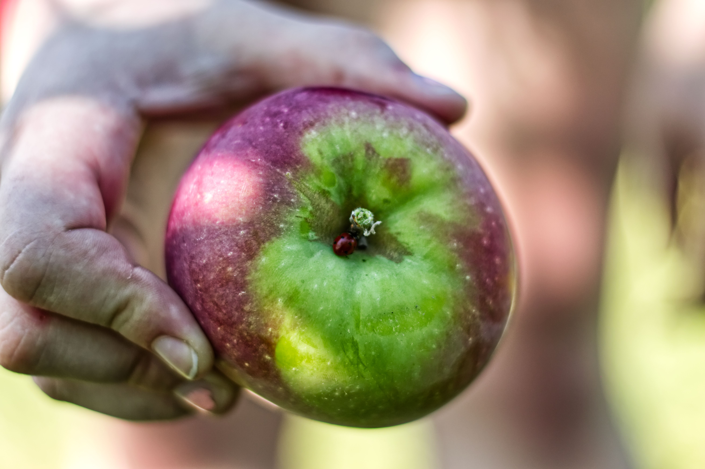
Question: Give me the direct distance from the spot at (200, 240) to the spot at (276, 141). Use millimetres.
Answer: Looks like 27 millimetres.

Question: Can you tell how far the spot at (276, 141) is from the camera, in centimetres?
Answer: It's roughly 19.0 centimetres from the lens.

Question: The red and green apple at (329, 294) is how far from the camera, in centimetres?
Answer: Estimated at 18.1 centimetres.

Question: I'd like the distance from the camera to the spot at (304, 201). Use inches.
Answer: Approximately 7.4 inches.

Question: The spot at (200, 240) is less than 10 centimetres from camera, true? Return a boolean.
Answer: false

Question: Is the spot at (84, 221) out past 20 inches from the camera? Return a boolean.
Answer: false

